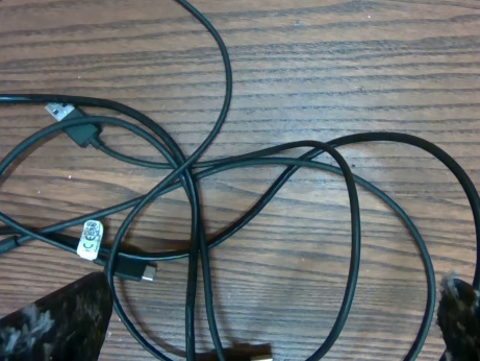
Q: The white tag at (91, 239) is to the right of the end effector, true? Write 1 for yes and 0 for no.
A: 0
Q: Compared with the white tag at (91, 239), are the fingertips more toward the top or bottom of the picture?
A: bottom
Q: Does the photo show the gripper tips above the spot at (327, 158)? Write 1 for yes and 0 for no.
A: 0
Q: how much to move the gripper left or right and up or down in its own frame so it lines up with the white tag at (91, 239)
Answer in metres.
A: 0.102 to the left and 0.041 down
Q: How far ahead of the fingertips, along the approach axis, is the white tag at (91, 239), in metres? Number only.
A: 0.079
